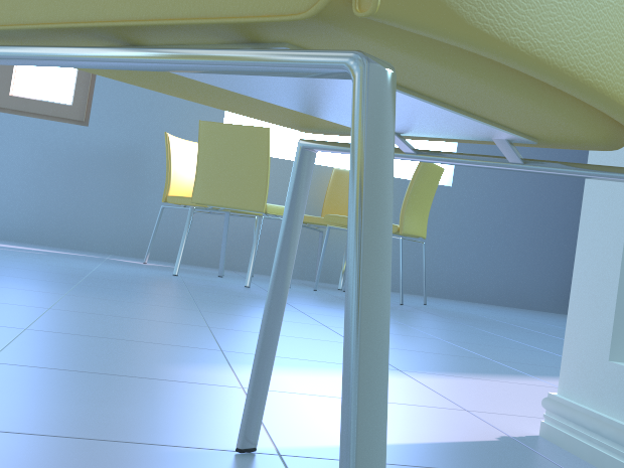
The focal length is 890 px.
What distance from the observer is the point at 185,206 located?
15.5 ft

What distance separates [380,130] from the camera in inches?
15.9

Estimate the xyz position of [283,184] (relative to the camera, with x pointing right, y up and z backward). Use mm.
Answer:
(-172, 300, -5442)

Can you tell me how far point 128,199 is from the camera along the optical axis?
5285 mm

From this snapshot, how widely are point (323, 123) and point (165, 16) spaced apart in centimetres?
34

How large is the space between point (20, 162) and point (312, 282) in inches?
70.8

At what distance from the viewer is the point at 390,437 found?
1.11 meters

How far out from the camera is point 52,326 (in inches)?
68.3

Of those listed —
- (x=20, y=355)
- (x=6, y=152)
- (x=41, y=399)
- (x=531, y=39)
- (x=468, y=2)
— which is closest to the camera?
(x=468, y=2)

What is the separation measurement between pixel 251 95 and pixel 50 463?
0.38 meters

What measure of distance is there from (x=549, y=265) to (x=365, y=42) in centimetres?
552

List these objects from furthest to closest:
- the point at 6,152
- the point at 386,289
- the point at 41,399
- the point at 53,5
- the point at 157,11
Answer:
the point at 6,152 → the point at 41,399 → the point at 53,5 → the point at 157,11 → the point at 386,289

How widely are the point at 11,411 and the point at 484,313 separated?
369 cm

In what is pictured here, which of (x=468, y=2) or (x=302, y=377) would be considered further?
(x=302, y=377)

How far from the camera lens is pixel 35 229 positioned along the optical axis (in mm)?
5199

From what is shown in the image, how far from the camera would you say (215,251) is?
538 cm

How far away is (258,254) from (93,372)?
4.13 meters

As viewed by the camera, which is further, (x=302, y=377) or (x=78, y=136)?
(x=78, y=136)

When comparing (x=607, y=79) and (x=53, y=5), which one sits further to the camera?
(x=53, y=5)

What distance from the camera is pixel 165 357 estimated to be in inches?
60.1

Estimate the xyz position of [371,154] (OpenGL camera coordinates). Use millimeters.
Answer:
(27, 36, -398)

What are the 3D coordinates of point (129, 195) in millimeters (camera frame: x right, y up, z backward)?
(-1060, 224, -5285)

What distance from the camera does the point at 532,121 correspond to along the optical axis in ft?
2.01
